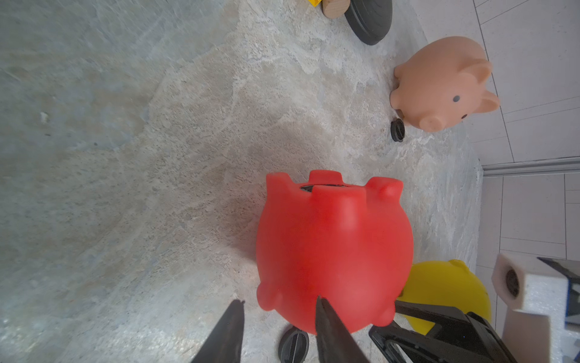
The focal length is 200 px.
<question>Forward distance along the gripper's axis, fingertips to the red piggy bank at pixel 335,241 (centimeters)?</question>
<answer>2.0 centimeters</answer>
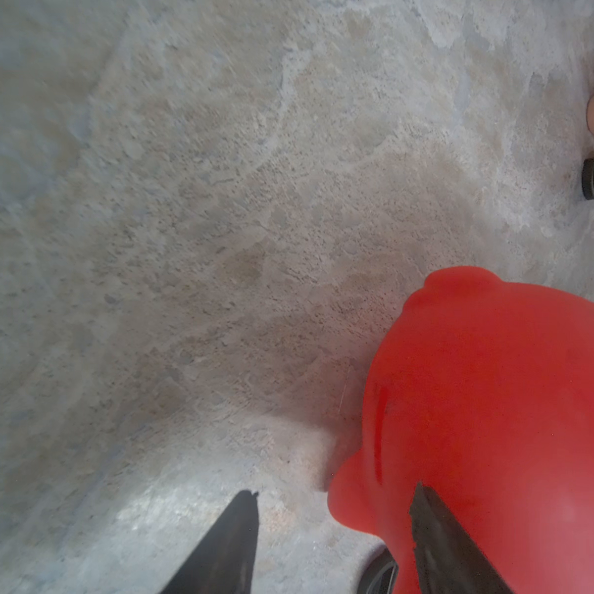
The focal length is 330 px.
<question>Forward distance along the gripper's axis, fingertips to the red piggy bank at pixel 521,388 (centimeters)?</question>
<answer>1.4 centimeters</answer>
